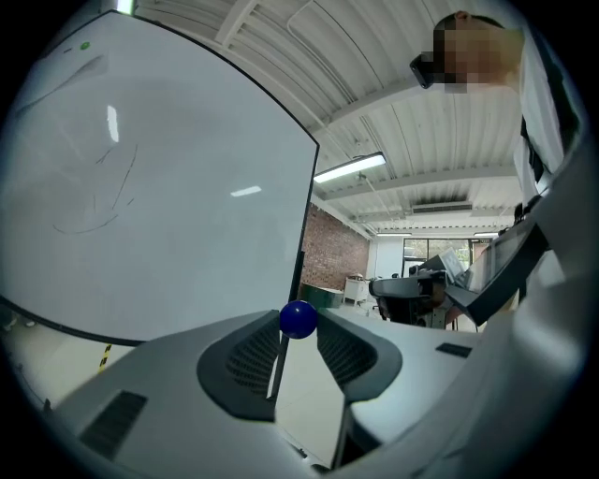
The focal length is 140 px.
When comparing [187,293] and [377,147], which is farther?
[377,147]

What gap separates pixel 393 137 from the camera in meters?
1.827

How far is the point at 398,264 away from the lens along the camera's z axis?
5142 mm

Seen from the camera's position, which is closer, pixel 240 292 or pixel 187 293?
pixel 187 293

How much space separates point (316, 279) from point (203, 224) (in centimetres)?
383.3

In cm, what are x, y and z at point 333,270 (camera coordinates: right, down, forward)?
(106.1, 111.5, 449.3)

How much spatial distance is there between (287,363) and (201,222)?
1.954m

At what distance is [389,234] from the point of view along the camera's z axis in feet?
17.650

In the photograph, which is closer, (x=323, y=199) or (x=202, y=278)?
(x=202, y=278)

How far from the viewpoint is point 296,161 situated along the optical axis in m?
0.667

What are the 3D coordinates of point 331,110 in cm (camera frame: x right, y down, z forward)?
(45.7, -189.0, 168.1)

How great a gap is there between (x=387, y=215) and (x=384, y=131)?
3.299m

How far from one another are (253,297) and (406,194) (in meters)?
4.371

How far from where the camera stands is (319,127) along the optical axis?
73.63 inches

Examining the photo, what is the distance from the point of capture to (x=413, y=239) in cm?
512.8

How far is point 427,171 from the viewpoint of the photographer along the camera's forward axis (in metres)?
2.280

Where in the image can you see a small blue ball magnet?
(298,319)

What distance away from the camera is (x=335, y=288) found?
14.884ft
